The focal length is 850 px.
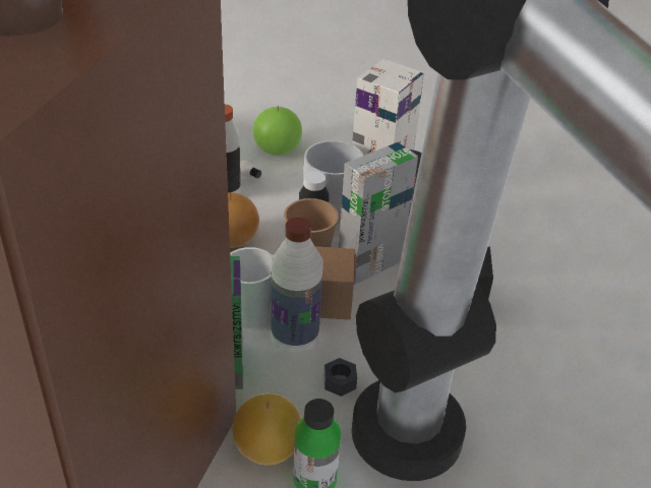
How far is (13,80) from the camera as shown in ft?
1.611

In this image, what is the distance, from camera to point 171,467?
820 millimetres

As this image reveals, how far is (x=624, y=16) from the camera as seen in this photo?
1877 millimetres

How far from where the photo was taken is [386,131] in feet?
4.083

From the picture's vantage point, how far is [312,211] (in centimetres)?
120.0

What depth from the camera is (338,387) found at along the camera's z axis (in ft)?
3.322

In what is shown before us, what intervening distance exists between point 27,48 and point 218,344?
412 mm

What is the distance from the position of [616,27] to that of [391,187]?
1.878 feet

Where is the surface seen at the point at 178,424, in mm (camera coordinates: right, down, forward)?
(-141, 173, 809)

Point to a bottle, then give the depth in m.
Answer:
(316, 446), 0.858 m

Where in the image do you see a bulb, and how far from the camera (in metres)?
(249,169), 1.341 metres

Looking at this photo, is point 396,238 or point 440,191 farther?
point 396,238

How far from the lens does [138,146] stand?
1.936 feet

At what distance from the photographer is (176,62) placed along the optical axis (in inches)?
24.10

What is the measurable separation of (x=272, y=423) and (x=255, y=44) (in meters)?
1.006

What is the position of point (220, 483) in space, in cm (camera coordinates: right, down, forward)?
(-11.5, 26.1, 91.9)

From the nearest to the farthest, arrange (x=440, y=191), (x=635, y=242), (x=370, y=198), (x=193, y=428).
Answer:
1. (x=440, y=191)
2. (x=193, y=428)
3. (x=370, y=198)
4. (x=635, y=242)

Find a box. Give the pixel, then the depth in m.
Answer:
(376, 207), 1.105 m

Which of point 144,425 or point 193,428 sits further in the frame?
point 193,428

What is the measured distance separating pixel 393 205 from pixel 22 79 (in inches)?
27.08
